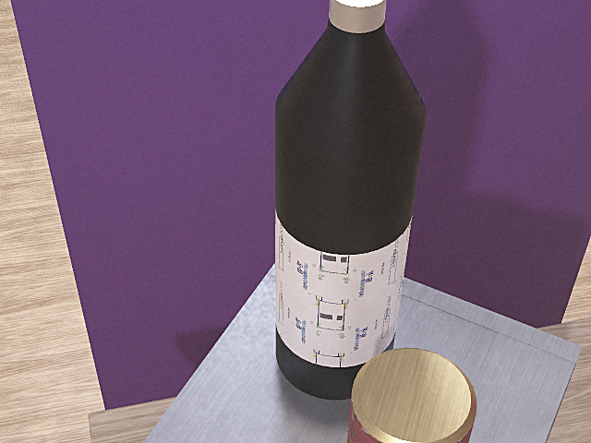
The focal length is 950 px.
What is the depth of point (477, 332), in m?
0.731
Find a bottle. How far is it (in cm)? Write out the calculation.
Pixel: (343, 200)
Edge pixels: (275, 199), (414, 199)
Apparent span = 414 - 275 = 139 px
True span: about 8.5 cm
Distance = focal length * true span / apparent span = 950 * 8.5 / 139 = 58.1 cm
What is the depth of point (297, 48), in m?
1.091
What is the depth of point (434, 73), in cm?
116.6
